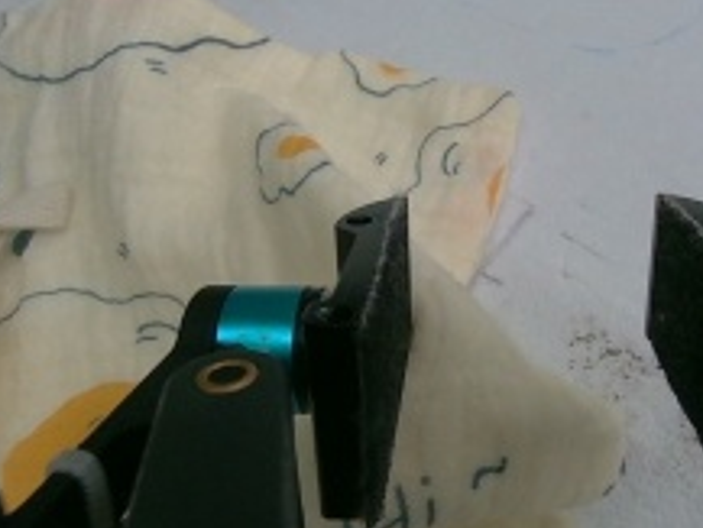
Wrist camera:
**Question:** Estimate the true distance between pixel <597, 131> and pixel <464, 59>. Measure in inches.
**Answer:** I get 1.8 in.

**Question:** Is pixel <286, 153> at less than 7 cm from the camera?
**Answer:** No.

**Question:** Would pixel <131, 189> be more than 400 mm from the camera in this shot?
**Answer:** No.

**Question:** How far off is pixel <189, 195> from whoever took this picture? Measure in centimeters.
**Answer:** 17.0 cm.

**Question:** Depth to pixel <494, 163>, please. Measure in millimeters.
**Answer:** Looks like 180 mm.

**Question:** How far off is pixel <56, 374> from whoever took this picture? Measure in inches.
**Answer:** I'd estimate 5.8 in.

